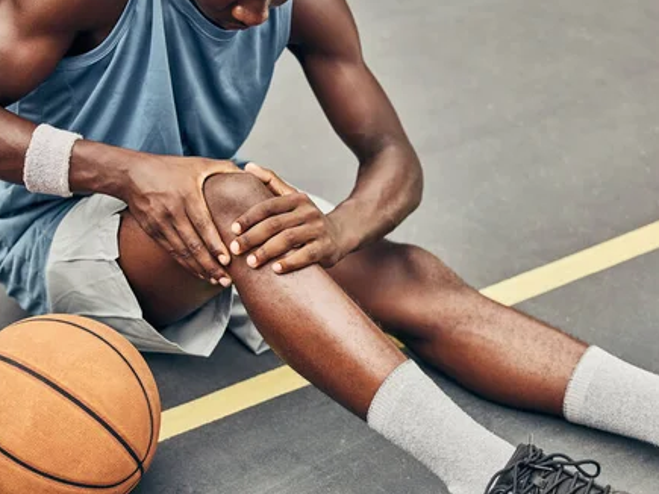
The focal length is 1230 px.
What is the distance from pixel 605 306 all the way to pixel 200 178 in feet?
5.01

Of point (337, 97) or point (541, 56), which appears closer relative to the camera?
point (337, 97)

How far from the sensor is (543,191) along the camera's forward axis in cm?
442

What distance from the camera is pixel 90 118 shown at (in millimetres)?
3193

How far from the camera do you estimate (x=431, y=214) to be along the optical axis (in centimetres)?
428

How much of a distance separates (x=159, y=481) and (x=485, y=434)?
858mm

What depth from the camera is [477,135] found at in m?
4.75

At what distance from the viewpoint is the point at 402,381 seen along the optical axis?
8.88 feet

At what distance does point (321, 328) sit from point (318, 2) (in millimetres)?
1093

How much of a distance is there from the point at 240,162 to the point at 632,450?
1.34m

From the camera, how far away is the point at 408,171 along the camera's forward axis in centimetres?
342

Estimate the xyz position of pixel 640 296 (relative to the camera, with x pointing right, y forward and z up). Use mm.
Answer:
(966, 3852, -153)

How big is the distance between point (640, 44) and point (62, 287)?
3154 millimetres

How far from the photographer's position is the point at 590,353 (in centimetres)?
316

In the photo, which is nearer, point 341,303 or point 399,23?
point 341,303

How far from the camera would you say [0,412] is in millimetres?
2704

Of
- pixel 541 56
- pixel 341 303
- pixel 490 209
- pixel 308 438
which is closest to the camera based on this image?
pixel 341 303

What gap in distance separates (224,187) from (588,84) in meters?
2.69

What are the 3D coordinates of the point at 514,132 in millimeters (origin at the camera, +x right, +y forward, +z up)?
(713, 4772, 441)

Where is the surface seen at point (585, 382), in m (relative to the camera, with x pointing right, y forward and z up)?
(0.65, 3.14, -0.34)

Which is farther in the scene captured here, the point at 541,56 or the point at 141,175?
the point at 541,56

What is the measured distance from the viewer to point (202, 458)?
3186mm

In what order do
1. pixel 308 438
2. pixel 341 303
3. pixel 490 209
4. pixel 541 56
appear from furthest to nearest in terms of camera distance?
pixel 541 56
pixel 490 209
pixel 308 438
pixel 341 303
